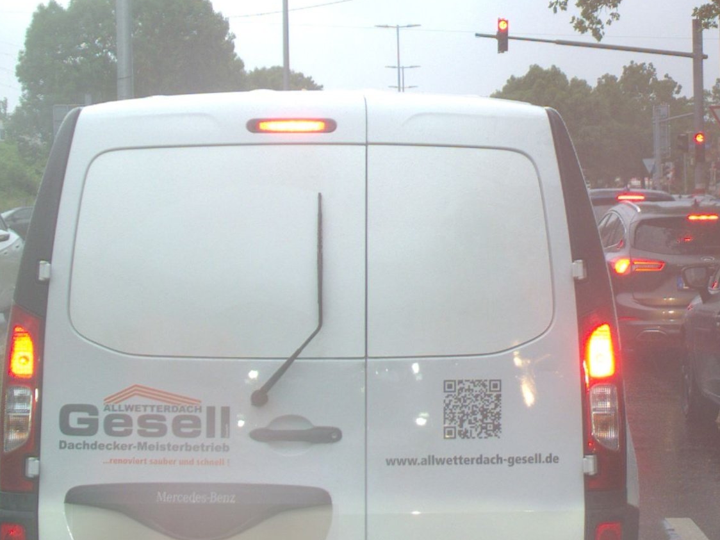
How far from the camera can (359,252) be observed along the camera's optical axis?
5.63m

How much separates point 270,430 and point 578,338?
821 millimetres

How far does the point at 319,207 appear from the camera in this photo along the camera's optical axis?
563cm

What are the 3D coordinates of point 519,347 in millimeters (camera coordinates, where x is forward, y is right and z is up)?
(5628, 410, -197)

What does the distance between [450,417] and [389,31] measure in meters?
0.99

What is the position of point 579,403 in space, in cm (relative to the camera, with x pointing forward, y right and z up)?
(563, 56, -34)

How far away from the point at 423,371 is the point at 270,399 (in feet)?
1.31

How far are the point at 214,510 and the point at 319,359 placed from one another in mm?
470

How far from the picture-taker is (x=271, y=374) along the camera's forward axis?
561 cm

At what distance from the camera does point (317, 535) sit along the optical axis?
5.56m

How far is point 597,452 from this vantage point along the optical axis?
5623 millimetres

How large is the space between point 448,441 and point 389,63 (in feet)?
3.19

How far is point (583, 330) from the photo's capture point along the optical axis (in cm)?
564

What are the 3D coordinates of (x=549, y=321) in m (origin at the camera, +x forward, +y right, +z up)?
(5.63, 0.49, -0.13)

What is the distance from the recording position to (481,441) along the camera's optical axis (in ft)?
18.4

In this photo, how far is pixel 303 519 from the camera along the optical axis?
558cm

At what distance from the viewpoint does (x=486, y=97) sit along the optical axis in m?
5.64

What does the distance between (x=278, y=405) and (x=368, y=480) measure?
0.30 meters
